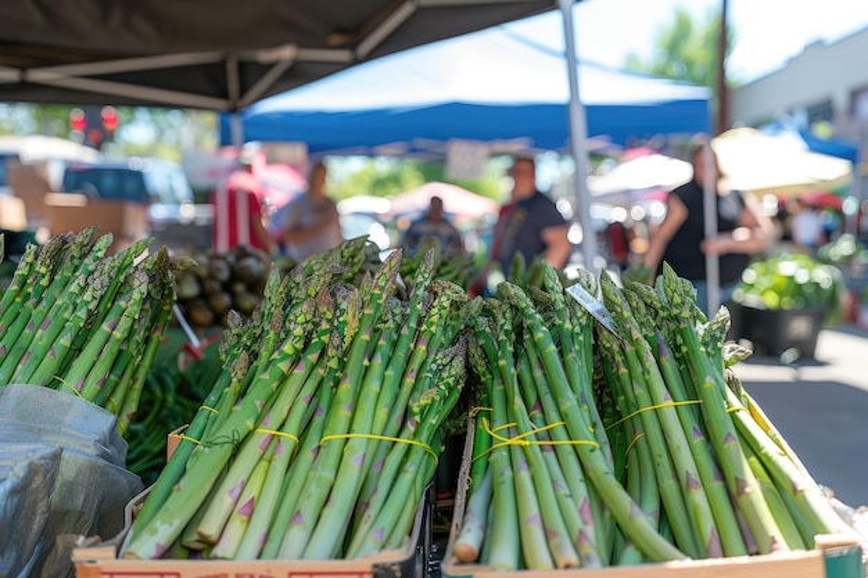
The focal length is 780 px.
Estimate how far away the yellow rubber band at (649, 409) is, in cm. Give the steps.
Opposite edges: (608, 425), (701, 400)
Actual size ~ 24.0 cm
Size in pixels = sqrt((701 - 608)**2 + (425 - 400)**2) = 96 px
Depth = focal length * actual size / size in pixels = 780 * 24.0 / 96 = 195.0 cm
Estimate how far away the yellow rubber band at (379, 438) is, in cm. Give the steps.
Opposite edges: (321, 438), (437, 454)
Actual size ~ 28.0 cm
Size in pixels = sqrt((437 - 321)**2 + (454 - 438)**2) = 117 px
Depth = focal length * actual size / size in pixels = 780 * 28.0 / 117 = 186.7 cm
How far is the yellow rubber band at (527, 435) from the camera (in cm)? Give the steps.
Opposite edges: (474, 458), (599, 445)
Actual size ~ 30.0 cm
Size in pixels = sqrt((599 - 474)**2 + (458 - 445)**2) = 126 px
Depth = focal length * actual size / size in pixels = 780 * 30.0 / 126 = 185.7 cm
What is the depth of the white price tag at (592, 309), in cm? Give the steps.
Opposite edges: (566, 287), (622, 340)
Actual size ~ 21.5 cm
Size in pixels = sqrt((622 - 566)**2 + (340 - 287)**2) = 77 px
Depth = focal length * actual size / size in pixels = 780 * 21.5 / 77 = 217.8 cm
